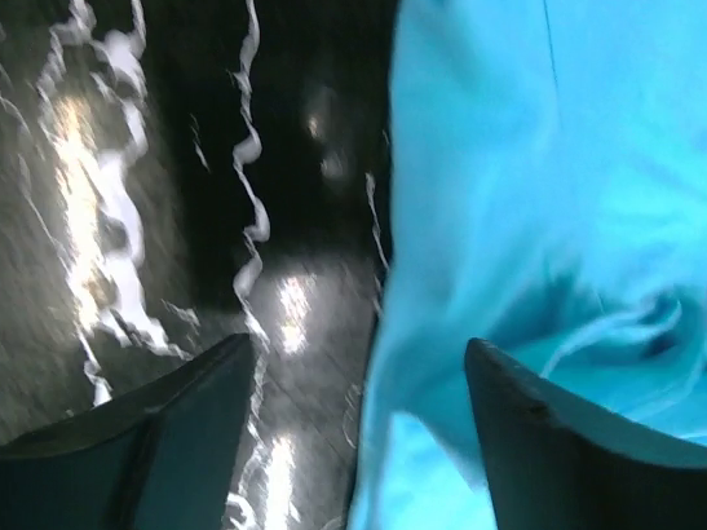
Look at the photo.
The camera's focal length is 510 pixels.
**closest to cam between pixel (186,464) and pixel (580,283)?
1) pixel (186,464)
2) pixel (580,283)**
1)

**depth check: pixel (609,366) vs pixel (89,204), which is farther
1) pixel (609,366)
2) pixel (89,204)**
1)

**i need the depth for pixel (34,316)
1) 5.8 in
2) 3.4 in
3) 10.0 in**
1)

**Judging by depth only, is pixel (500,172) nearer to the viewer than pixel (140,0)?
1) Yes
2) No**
2)

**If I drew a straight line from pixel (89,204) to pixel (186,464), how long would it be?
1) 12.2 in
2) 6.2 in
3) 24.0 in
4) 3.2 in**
4)

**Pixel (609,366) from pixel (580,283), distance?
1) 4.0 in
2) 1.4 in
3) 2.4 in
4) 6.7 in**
2)

